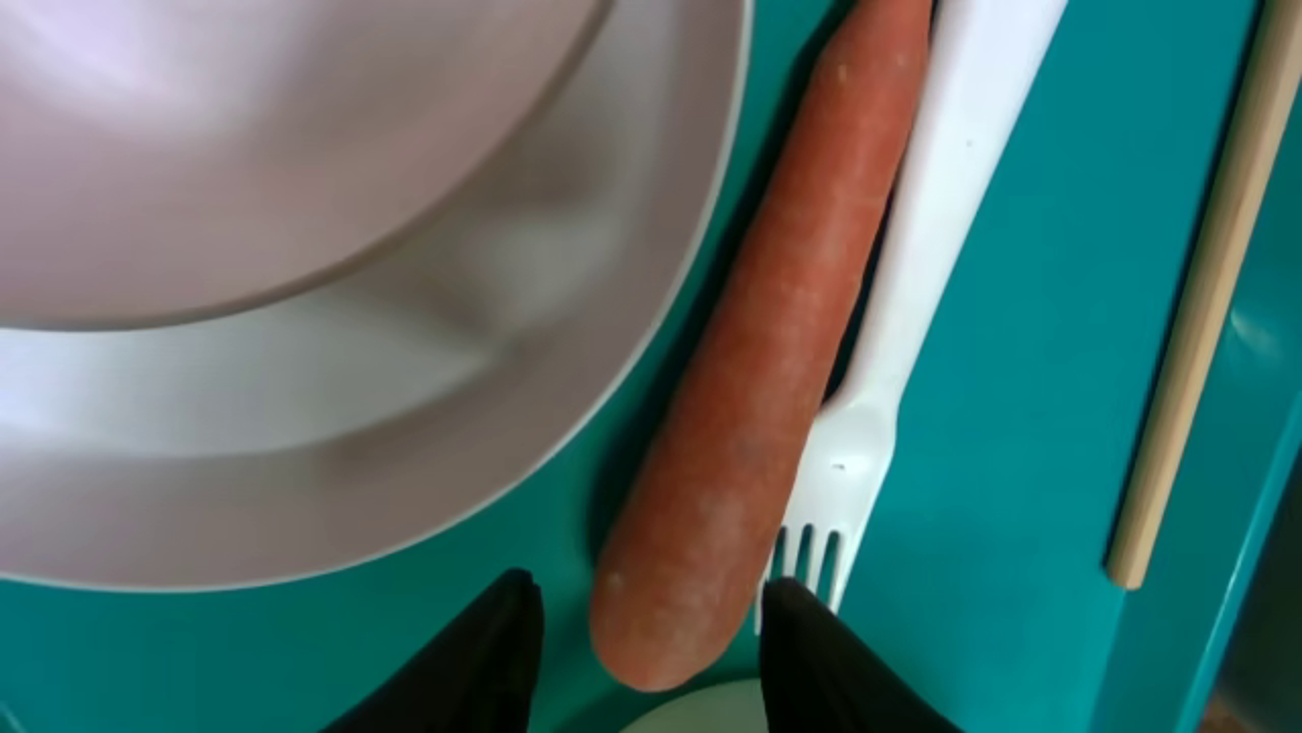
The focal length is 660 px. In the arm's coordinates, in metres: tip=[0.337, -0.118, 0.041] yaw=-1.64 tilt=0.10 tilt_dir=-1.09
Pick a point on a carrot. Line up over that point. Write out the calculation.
Carrot: pixel (684, 552)
Spot straight below the gripper: (635, 497)
Offset right in the picture ~ 0.008 m
Offset up in the picture ~ -0.006 m
Picture right, in the arm's axes = (cos(yaw), sin(yaw)) = (cos(-1.64), sin(-1.64)) = (-0.069, -0.998)
Picture up, in the arm's axes = (-sin(yaw), cos(yaw)) = (0.998, -0.069)
Move = offset right * picture right + offset up * picture up = 0.008 * (-0.069, -0.998) + (-0.006) * (0.998, -0.069) = (-0.007, -0.008) m
Target = tip + move = (0.337, -0.118) + (-0.007, -0.008) = (0.330, -0.126) m
Length of the move = sqrt((-0.007)**2 + (-0.008)**2) = 0.011 m
Already lined up (within 0.02 m)? 0.011 < 0.02, so yes
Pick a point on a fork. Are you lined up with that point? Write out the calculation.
Fork: pixel (991, 33)
Spot straight below the gripper: (635, 497)
Offset right in the picture ~ 0.053 m
Offset up in the picture ~ 0.077 m
Picture right, in the arm's axes = (cos(yaw), sin(yaw)) = (cos(-1.64), sin(-1.64)) = (-0.069, -0.998)
Picture up, in the arm's axes = (-sin(yaw), cos(yaw)) = (0.998, -0.069)
Move = offset right * picture right + offset up * picture up = 0.053 * (-0.069, -0.998) + 0.077 * (0.998, -0.069) = (0.073, -0.058) m
Target = tip + move = (0.337, -0.118) + (0.073, -0.058) = (0.410, -0.176) m
Length of the move = sqrt(0.073**2 + (-0.058)**2) = 0.093 m
Lined up (within 0.02 m)? 0.093 >= 0.02, so no
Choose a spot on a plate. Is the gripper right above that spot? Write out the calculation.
Plate: pixel (241, 448)
Spot straight below the gripper: (635, 497)
Offset right in the picture ~ -0.074 m
Offset up in the picture ~ 0.005 m
Picture right, in the arm's axes = (cos(yaw), sin(yaw)) = (cos(-1.64), sin(-1.64)) = (-0.069, -0.998)
Picture up, in the arm's axes = (-sin(yaw), cos(yaw)) = (0.998, -0.069)
Move = offset right * picture right + offset up * picture up = -0.074 * (-0.069, -0.998) + 0.005 * (0.998, -0.069) = (0.010, 0.074) m
Target = tip + move = (0.337, -0.118) + (0.010, 0.074) = (0.347, -0.044) m
Length of the move = sqrt(0.010**2 + 0.074**2) = 0.075 m
Lined up (within 0.02 m)? 0.075 >= 0.02, so no
